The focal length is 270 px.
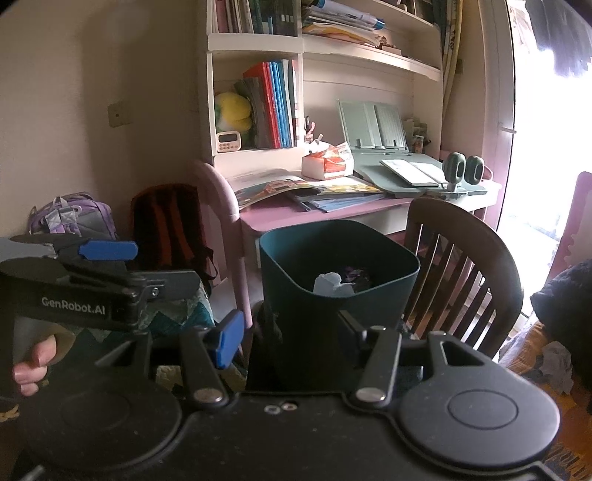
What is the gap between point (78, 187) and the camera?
755 millimetres

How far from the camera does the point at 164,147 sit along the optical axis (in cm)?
85.1

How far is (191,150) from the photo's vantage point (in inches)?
35.23

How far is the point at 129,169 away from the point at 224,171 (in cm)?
37.4

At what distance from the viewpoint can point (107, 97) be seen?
0.677 m

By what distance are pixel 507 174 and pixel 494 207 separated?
186 millimetres

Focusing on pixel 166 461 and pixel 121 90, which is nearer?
pixel 166 461

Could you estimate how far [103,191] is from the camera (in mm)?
806

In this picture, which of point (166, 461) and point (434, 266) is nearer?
point (166, 461)

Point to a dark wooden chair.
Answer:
(466, 266)

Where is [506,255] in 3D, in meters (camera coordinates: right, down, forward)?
(0.354, 0.005, 0.350)

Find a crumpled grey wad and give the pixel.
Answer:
[558, 364]

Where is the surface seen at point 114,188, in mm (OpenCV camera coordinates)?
(-622, -226, 823)

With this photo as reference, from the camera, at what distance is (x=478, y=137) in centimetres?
102.2

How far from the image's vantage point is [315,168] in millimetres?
722

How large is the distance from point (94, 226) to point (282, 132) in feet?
2.132

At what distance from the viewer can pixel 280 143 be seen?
811mm

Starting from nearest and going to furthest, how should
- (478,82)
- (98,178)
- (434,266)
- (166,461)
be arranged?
1. (166,461)
2. (434,266)
3. (98,178)
4. (478,82)

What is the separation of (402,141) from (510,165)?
0.619 metres
